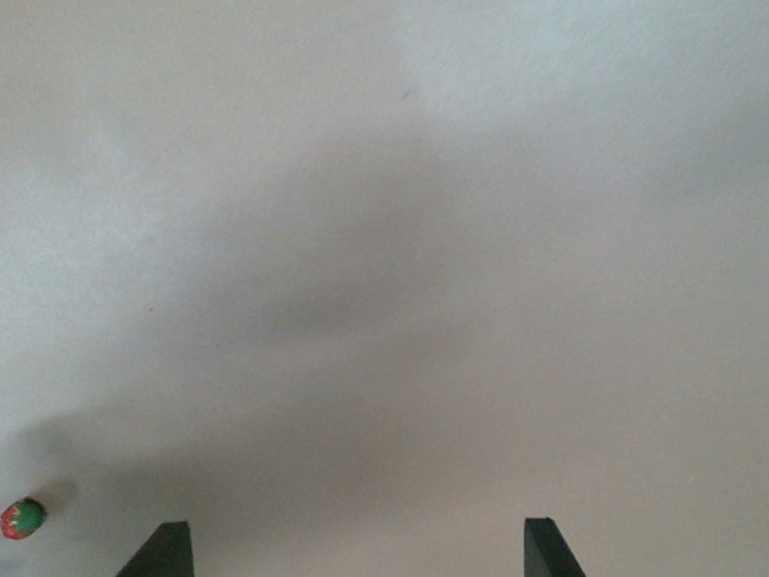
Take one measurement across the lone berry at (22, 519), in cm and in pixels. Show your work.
Physical size ~ 3.2 cm
Edges: (9, 506), (34, 532)
Apparent size = sqrt((34 - 9)**2 + (532 - 506)**2) = 36 px
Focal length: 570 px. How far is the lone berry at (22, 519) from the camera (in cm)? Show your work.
Distance from the camera = focal length * physical size / apparent size = 570 * 3.2 / 36 = 50.7 cm
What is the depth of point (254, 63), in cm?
35.8
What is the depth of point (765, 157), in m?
0.346
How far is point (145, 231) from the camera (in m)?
0.408
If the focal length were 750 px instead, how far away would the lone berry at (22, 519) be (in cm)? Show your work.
Distance from the camera = focal length * physical size / apparent size = 750 * 3.2 / 36 = 66.7 cm
